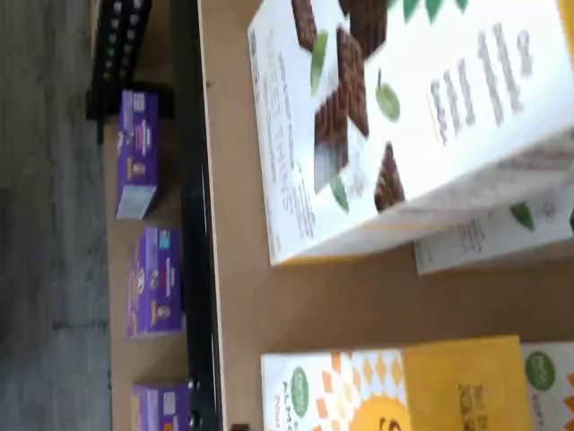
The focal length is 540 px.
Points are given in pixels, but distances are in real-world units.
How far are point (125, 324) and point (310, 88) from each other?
73.5 cm

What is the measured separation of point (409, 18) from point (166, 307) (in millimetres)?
595

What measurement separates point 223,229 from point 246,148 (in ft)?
0.162

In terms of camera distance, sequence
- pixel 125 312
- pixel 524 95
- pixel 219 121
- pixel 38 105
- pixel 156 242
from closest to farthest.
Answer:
pixel 524 95 → pixel 219 121 → pixel 156 242 → pixel 125 312 → pixel 38 105

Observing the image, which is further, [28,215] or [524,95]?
[28,215]

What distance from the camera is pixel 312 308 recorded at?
0.294 m

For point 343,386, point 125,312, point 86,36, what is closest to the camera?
point 343,386

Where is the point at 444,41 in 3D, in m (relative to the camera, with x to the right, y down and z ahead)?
(0.042, -0.052, 0.154)

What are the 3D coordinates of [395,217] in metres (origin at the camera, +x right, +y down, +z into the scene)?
(0.036, -0.003, 0.195)

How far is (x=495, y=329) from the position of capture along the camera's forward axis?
13.20 inches

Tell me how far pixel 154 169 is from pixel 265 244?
489mm

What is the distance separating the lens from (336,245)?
0.244m

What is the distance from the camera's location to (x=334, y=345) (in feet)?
0.962

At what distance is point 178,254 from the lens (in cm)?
72.4

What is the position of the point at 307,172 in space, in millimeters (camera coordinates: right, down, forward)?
(6, -23, 240)

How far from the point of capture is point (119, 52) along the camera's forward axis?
0.789 m

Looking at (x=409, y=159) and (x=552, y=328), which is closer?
(x=409, y=159)

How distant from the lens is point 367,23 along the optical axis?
191 millimetres

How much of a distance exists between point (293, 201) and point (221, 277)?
58 millimetres

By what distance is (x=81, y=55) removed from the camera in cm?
103.4

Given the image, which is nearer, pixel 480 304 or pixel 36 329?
pixel 480 304

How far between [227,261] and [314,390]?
0.311 feet

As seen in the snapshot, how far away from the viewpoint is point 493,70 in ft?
0.454
